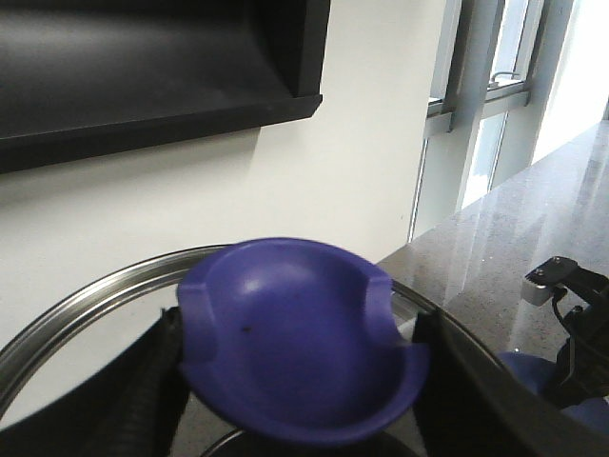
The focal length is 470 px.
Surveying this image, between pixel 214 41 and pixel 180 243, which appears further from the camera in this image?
pixel 180 243

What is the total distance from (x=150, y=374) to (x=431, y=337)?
0.056 m

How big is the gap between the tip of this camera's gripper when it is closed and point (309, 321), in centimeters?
0.7

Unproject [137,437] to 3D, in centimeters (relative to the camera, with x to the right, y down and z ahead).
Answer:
(-2.8, 3.8, 7.8)

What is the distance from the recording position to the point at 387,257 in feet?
2.693

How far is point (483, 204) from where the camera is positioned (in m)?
1.068

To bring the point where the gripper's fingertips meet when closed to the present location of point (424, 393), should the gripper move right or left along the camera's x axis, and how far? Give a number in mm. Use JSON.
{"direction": "right", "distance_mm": 26}

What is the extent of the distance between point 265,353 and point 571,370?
451 millimetres

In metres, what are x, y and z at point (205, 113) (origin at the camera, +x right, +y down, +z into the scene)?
(-0.075, -0.072, 0.352)

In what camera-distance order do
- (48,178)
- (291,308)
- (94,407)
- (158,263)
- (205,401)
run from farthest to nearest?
1. (48,178)
2. (158,263)
3. (291,308)
4. (205,401)
5. (94,407)

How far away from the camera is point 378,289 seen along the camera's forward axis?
122 millimetres

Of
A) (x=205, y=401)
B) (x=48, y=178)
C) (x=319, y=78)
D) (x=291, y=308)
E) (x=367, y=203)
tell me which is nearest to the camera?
(x=205, y=401)

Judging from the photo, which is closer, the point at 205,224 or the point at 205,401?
the point at 205,401

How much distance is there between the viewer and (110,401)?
2.83 inches

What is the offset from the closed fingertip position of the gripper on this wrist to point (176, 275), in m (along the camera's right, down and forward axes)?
(-0.051, -0.007, 0.071)

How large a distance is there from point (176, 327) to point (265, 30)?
35.9 centimetres

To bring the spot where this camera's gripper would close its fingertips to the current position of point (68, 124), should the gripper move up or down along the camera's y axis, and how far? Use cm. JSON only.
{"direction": "up", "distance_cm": 8.3}

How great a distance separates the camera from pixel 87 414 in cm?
6.8

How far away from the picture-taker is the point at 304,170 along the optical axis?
571 mm

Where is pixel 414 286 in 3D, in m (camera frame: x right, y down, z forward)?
(0.173, 0.121, 0.744)

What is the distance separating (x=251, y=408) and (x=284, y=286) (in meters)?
0.039

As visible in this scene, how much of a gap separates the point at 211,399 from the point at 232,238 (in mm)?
420

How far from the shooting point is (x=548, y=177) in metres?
1.272

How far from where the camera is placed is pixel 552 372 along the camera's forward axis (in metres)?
0.486

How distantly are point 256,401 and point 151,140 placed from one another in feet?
0.855

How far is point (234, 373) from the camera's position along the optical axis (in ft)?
0.349

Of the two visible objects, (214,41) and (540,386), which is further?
(540,386)
